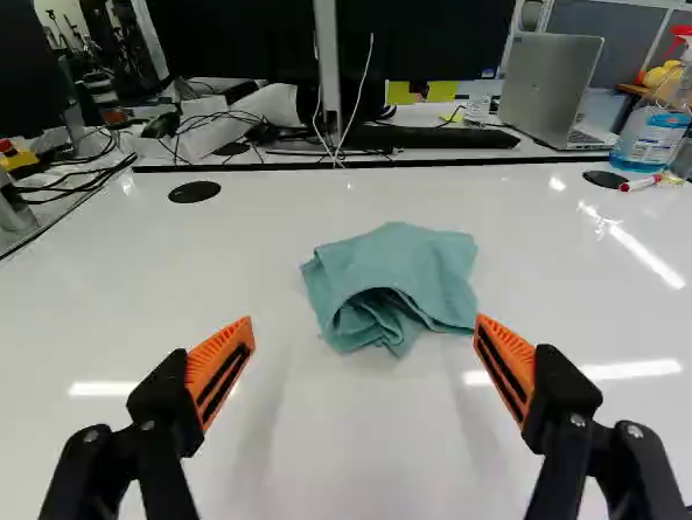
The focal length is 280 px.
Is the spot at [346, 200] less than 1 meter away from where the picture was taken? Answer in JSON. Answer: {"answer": true}
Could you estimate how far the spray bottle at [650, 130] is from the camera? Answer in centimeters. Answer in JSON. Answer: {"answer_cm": 52.1}
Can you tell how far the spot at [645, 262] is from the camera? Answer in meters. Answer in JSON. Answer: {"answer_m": 0.350}
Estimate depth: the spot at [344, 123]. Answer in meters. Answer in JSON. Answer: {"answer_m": 0.652}
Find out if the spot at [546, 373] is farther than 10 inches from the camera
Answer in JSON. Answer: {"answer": false}
